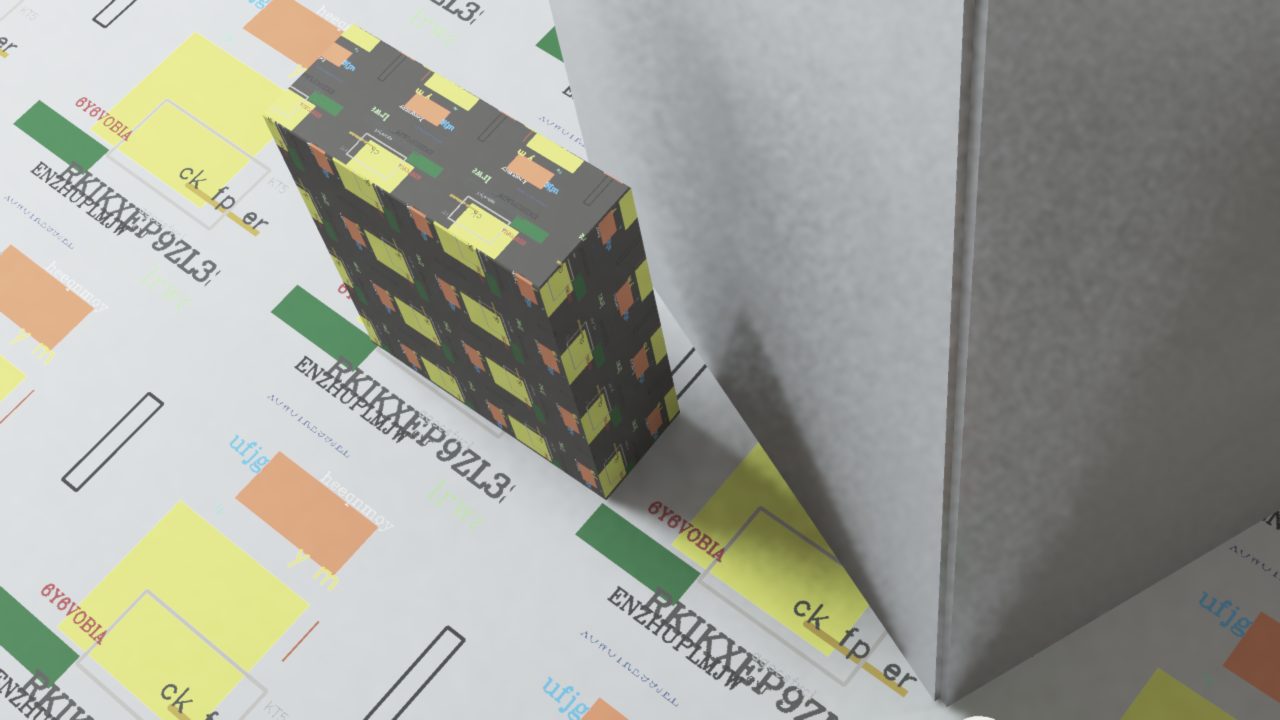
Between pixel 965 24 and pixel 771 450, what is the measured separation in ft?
1.749

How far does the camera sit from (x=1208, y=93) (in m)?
0.581

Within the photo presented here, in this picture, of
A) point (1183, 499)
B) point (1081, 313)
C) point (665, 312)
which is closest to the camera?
point (1081, 313)

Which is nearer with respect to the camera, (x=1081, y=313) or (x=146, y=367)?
(x=1081, y=313)

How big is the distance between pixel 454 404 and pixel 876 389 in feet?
1.213

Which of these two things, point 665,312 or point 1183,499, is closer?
point 1183,499

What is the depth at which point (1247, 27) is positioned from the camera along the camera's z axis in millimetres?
561

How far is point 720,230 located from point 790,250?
0.327 ft

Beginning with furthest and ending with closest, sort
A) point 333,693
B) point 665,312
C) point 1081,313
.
point 665,312, point 333,693, point 1081,313

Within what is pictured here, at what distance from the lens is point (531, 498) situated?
40.63 inches

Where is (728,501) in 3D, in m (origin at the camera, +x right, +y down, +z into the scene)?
(0.047, 0.075, 1.017)

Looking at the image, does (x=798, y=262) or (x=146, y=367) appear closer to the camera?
(x=798, y=262)

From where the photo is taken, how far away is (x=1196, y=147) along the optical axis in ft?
1.987

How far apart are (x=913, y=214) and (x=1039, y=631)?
0.383 metres

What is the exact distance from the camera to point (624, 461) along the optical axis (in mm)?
1017

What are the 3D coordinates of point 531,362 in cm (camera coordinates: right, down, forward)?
(-5.3, 0.1, 92.4)

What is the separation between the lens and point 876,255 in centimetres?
66.4

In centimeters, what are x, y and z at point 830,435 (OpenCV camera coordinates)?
(8.6, 3.4, 86.7)

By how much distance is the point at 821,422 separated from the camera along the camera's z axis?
0.870 m

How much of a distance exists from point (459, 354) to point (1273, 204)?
45.6 centimetres

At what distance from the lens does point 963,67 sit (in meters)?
0.510

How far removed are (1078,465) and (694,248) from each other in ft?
0.786

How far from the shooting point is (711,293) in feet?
3.118
